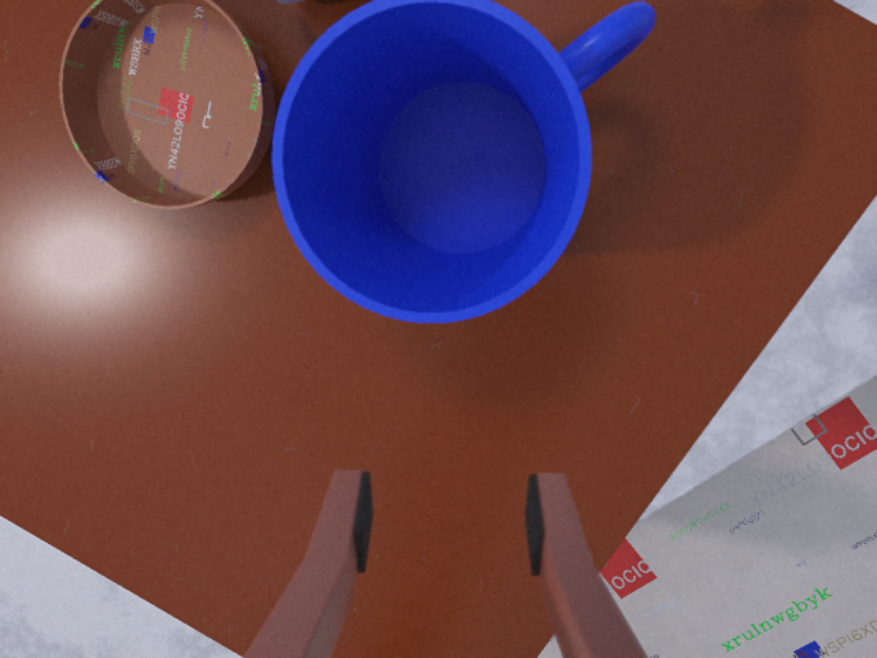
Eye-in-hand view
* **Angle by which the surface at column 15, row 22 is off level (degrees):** 0 degrees
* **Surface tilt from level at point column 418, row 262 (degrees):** 85 degrees
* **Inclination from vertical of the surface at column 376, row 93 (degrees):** 5 degrees
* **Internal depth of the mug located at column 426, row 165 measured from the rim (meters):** 0.09 meters
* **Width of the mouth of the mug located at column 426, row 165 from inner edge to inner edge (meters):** 0.09 meters
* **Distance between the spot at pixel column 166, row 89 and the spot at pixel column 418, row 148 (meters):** 0.12 meters
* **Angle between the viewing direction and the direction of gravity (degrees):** 15 degrees
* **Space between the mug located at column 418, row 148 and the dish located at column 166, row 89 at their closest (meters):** 0.04 meters
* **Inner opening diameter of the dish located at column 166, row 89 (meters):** 0.09 meters
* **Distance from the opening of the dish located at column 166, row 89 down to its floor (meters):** 0.02 meters
